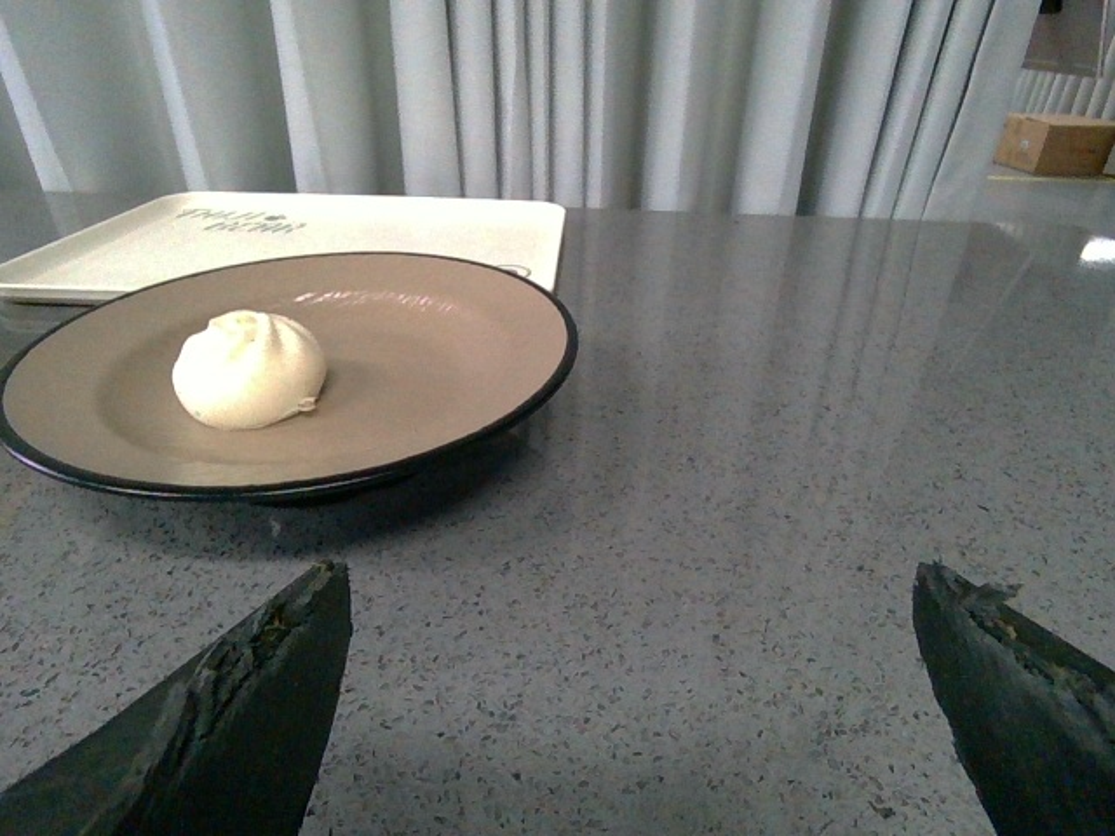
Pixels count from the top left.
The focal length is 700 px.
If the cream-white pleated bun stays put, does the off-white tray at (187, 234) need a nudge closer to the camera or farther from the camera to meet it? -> closer
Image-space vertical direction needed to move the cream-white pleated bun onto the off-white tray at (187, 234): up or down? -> up
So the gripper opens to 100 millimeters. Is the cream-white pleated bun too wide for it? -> no
